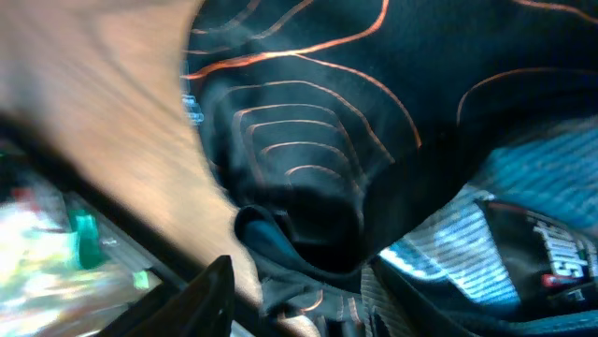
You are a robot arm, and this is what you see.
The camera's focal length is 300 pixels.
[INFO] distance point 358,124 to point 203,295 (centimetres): 9
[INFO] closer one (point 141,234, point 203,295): point 203,295
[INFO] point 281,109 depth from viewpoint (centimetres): 14
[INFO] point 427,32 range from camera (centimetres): 10
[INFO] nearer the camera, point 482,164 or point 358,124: point 482,164
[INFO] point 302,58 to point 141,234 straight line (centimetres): 25
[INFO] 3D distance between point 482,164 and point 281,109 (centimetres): 8
